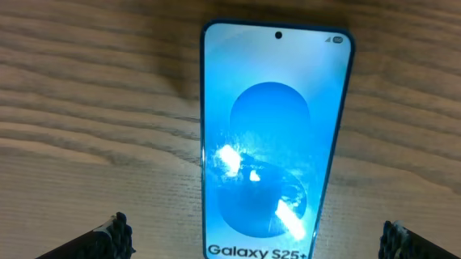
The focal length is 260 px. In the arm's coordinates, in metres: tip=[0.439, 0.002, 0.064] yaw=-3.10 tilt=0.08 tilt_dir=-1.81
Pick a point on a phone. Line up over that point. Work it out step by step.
Phone: pixel (276, 65)
Going straight down, the gripper lands at: (254, 165)
Offset right in the image ≈ 0.010 m
Offset up in the image ≈ 0.056 m
Image right, in the arm's axes = (cos(yaw), sin(yaw)) = (cos(-3.10), sin(-3.10)) = (-0.999, -0.042)
Image up, in the arm's axes = (-sin(yaw), cos(yaw)) = (0.042, -0.999)
Move = offset right * image right + offset up * image up = 0.010 * (-0.999, -0.042) + 0.056 * (0.042, -0.999) = (-0.008, -0.056) m
New position = tip + move = (0.439, 0.002) + (-0.008, -0.056) = (0.431, -0.054) m
Distance to move = sqrt((-0.008)^2 + (-0.056)^2) = 0.057 m
Lined up before the move (within 0.02 m)? 0.057 >= 0.02, so no
